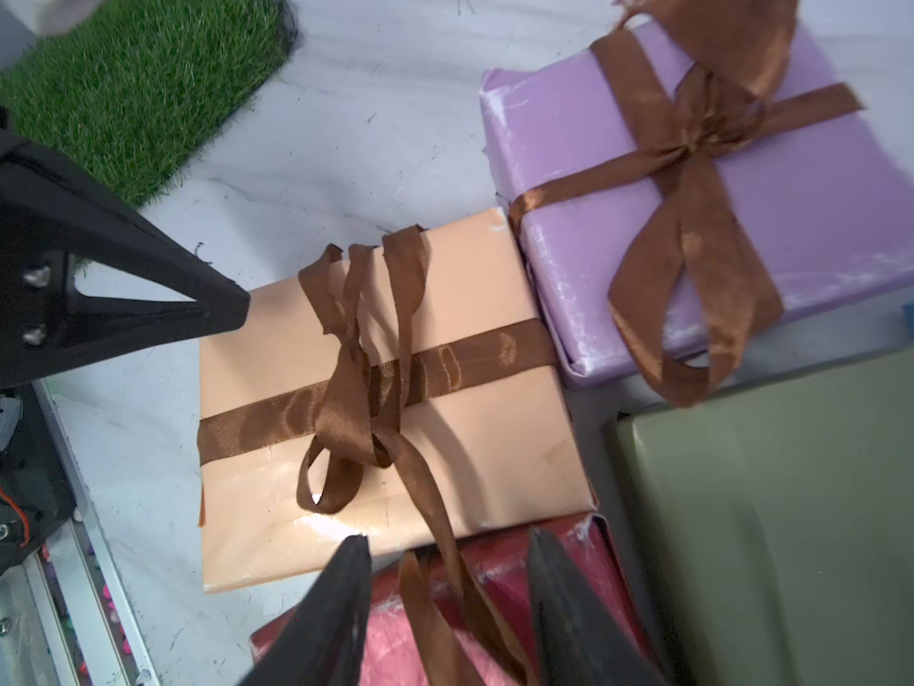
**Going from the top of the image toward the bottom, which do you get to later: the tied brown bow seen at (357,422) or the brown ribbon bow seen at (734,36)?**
The tied brown bow

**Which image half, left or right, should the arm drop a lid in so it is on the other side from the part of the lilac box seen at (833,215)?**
Left

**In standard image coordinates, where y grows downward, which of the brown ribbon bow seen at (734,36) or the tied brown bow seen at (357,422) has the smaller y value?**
The brown ribbon bow

